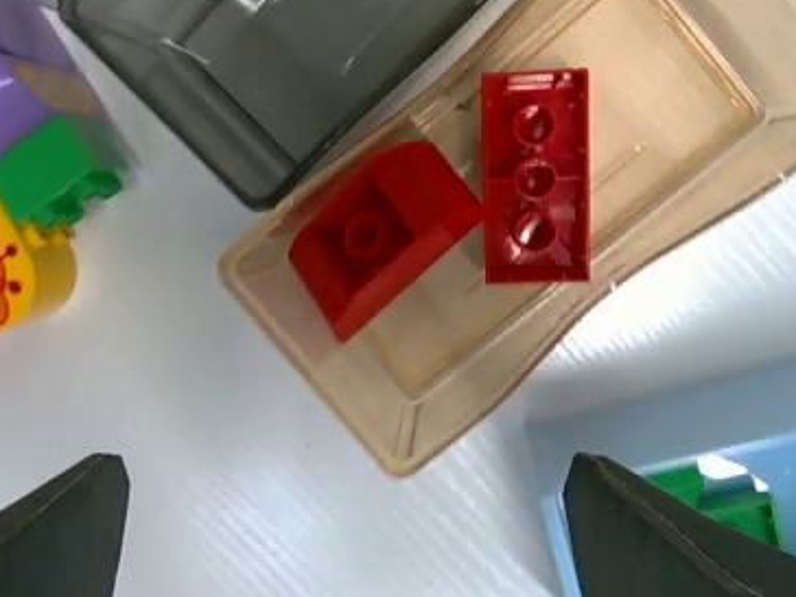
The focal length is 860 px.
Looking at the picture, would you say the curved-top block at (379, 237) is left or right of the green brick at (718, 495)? Left
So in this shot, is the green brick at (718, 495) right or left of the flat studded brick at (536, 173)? Right
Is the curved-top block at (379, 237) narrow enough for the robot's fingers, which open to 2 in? Yep
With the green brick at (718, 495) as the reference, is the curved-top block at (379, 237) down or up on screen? Up
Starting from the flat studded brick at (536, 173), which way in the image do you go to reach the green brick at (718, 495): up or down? Down
